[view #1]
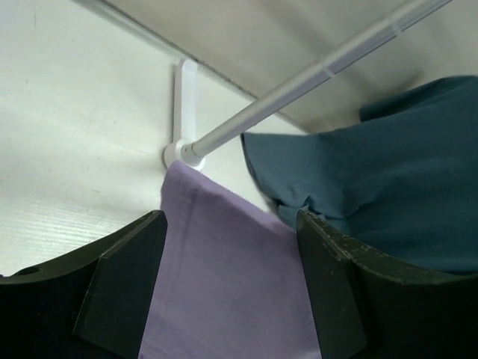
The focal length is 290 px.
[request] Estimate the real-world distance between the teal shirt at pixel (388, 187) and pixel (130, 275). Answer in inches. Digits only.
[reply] 24.8
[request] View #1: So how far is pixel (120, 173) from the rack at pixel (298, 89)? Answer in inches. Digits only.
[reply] 9.5
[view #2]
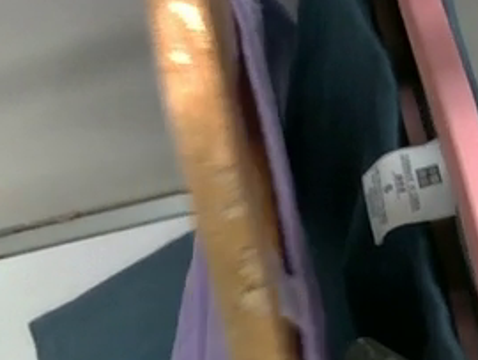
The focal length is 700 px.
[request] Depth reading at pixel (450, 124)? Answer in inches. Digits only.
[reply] 6.1
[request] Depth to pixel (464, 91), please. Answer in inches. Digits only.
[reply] 6.2
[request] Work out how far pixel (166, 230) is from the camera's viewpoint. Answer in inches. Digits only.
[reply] 24.9
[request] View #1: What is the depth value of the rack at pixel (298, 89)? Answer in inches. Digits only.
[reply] 11.8
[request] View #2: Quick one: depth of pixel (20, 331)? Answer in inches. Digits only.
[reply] 23.8
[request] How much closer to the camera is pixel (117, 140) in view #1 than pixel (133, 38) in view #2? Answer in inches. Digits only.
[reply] 5.5
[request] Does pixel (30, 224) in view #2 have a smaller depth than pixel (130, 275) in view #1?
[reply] Nope
